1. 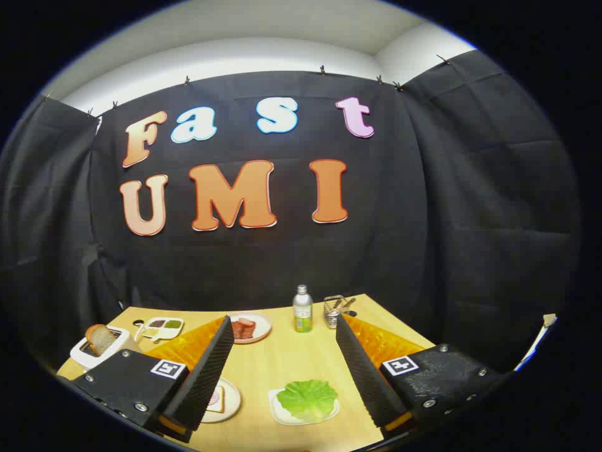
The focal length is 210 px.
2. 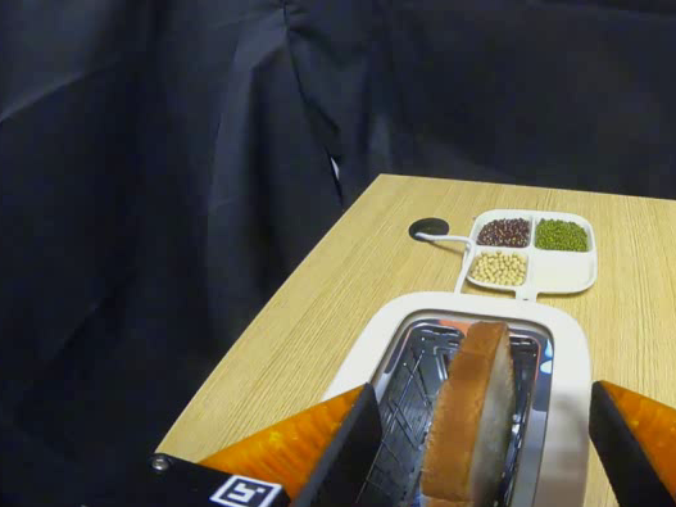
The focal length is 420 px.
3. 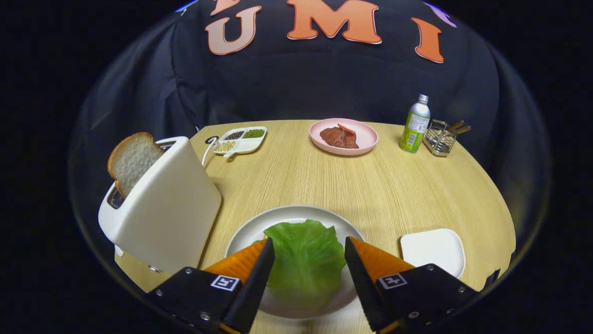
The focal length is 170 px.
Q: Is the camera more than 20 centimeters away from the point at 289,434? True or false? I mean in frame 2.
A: False.
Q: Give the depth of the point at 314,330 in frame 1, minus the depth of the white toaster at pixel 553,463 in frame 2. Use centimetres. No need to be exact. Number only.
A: 47
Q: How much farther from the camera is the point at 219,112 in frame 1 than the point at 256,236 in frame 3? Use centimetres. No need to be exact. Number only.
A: 53
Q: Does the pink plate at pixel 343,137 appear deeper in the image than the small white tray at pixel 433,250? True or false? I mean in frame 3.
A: True.
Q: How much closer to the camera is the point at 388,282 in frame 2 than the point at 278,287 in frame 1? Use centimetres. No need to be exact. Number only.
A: 38
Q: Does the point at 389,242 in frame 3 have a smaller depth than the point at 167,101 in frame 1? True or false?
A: True.
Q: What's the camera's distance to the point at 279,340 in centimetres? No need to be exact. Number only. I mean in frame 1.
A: 55
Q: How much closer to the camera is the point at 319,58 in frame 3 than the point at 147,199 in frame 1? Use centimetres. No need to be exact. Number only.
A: 24
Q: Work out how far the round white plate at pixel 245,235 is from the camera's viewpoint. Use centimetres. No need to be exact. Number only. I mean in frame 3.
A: 22
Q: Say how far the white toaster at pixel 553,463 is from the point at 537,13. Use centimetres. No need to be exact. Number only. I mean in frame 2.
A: 68
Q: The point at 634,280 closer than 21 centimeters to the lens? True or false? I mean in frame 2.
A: False.
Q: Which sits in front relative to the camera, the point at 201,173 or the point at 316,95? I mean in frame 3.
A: point at 201,173
